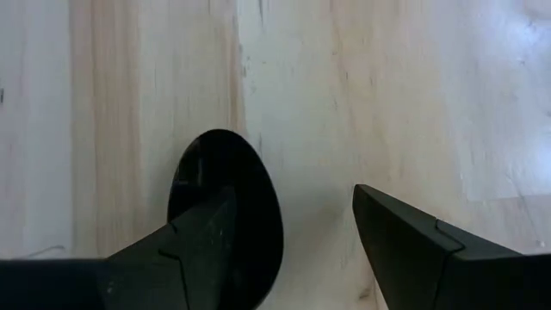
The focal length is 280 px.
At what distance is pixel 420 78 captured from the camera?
129mm

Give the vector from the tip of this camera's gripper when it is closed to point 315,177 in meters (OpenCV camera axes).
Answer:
(0.007, -0.009, 0.010)

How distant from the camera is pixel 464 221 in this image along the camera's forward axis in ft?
0.39

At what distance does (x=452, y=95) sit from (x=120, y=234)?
0.16 metres

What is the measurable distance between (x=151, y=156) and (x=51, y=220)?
46 millimetres

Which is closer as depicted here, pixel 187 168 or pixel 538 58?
pixel 187 168

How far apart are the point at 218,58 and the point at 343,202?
83mm

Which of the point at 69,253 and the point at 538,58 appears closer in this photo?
the point at 69,253

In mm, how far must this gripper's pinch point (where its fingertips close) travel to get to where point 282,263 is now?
26

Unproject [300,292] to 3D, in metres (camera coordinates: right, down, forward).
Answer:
(0.010, 0.055, 0.111)

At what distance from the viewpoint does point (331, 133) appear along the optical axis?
122 mm

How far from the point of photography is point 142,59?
0.404 feet

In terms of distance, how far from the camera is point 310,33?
129 millimetres

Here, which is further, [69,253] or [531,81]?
[531,81]

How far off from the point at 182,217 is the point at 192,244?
0.01 m

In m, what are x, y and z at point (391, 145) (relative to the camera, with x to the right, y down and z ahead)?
(0.051, -0.004, 0.123)

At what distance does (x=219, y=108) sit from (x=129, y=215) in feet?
0.19

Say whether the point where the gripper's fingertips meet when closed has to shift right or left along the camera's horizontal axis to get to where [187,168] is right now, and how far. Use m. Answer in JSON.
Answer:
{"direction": "left", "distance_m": 0.044}

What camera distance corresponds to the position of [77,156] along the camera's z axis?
115 mm

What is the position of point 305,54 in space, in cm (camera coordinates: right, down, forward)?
(1.4, -4.5, 12.8)

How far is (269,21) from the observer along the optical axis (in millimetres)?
129

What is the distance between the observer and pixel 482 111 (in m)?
0.13

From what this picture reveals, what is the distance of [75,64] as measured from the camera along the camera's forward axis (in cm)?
12.1

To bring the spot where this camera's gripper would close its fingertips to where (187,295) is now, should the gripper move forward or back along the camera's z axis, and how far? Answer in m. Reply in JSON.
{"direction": "back", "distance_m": 0.046}

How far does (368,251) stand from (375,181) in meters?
0.03
